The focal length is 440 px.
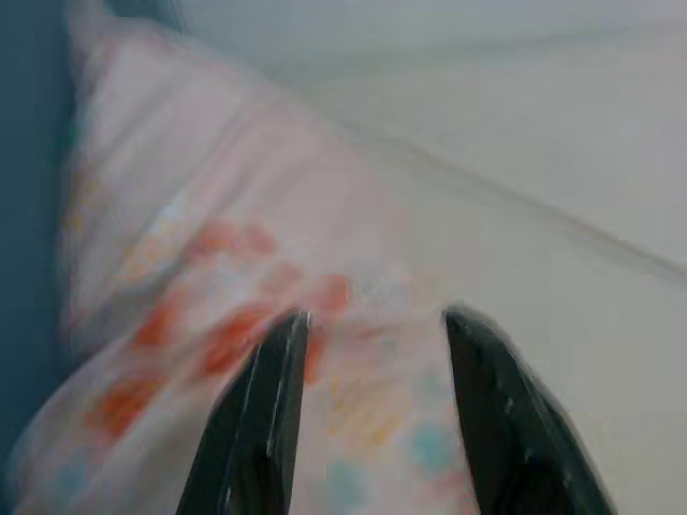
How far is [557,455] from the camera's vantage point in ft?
0.219

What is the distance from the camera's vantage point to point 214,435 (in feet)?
0.231

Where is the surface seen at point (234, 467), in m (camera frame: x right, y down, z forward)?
(-0.017, 0.032, 0.067)

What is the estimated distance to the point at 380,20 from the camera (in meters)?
0.834

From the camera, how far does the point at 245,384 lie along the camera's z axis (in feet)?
0.263

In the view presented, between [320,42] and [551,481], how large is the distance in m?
0.908

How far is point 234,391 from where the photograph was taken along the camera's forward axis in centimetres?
7.8

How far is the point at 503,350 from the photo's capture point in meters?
0.089

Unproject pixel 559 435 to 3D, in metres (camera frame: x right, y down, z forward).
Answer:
(0.034, 0.028, 0.070)

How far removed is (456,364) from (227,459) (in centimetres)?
5.5

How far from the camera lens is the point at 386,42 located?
0.853 meters

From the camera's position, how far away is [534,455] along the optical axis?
0.068 metres

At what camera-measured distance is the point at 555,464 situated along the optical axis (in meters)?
0.066

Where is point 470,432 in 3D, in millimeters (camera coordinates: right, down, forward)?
(25, 35, 88)
